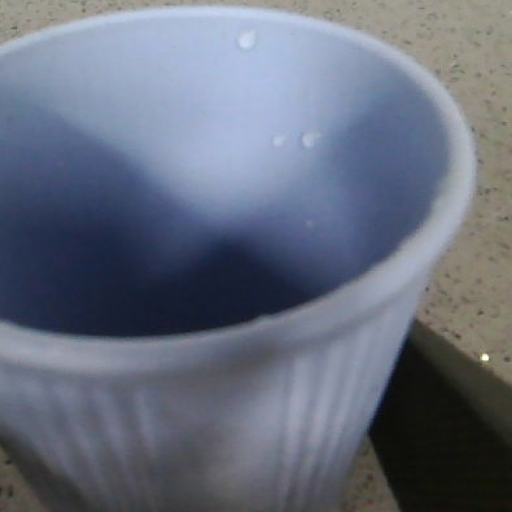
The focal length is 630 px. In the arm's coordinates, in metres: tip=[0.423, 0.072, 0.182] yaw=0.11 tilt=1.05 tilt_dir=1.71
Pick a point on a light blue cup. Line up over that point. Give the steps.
Light blue cup: pixel (161, 227)
Where the gripper would land: (201, 482)
Error right in the picture ≈ -0.004 m
Error up in the picture ≈ 0.028 m
Picture right, in the arm's axes = (cos(yaw), sin(yaw)) = (cos(0.11), sin(0.11)) = (0.994, 0.110)
Picture up, in the arm's axes = (-sin(yaw), cos(yaw)) = (-0.110, 0.994)
Move = error right × picture right + error up × picture up = -0.004 × (0.994, 0.110) + 0.028 × (-0.110, 0.994) = (-0.007, 0.027) m
Target = tip + move = (0.423, 0.072) + (-0.007, 0.027) = (0.416, 0.099) m
Distance to move = √((-0.007)² + 0.027²) = 0.028 m
Lined up before the move (within 0.02 m)? 0.028 ≥ 0.02, so no
